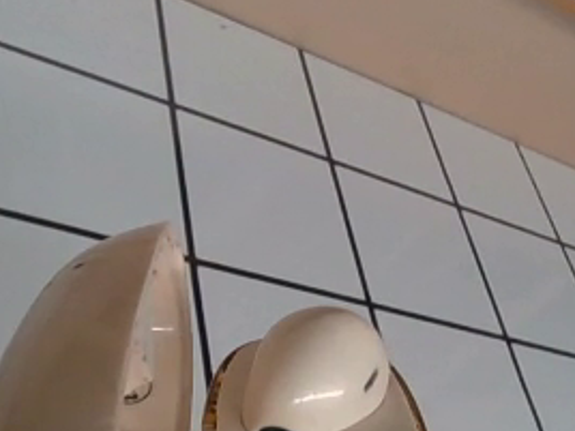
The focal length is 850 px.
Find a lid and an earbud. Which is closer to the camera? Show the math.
Lid: at (84, 427), depth ≈ 6.4 cm
Earbud: at (322, 369), depth ≈ 8.7 cm
Comparison: 6.4 < 8.7
Closer: lid
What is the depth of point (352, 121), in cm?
52.0
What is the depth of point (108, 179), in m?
0.371
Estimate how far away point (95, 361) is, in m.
0.068
